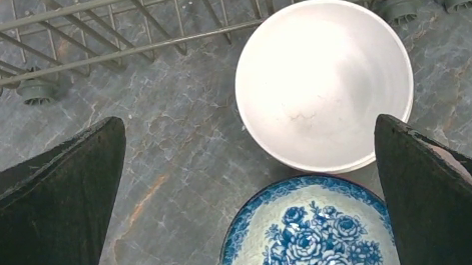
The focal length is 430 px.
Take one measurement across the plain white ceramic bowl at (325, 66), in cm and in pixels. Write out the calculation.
Physical size ≈ 11.2 cm
Opposite edges: (267, 152), (379, 17)
Size in pixels = sqrt((379 - 267)^2 + (152 - 17)^2) = 175 px
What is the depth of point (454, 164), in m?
0.099
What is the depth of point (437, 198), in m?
0.098
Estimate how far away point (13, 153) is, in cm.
40.9
